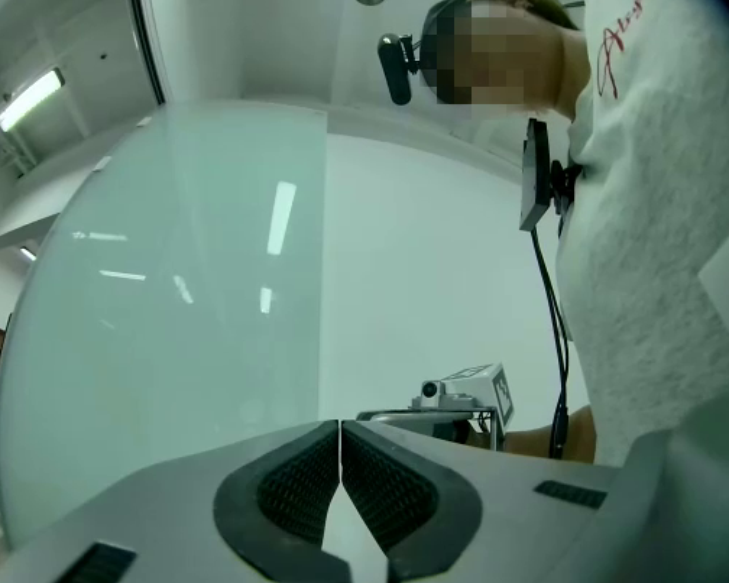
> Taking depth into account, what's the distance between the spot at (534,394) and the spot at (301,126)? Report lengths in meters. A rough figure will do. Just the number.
1.88
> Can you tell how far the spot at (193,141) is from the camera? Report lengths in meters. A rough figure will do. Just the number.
0.88
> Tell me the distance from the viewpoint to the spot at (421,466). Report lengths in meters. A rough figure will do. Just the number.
0.06
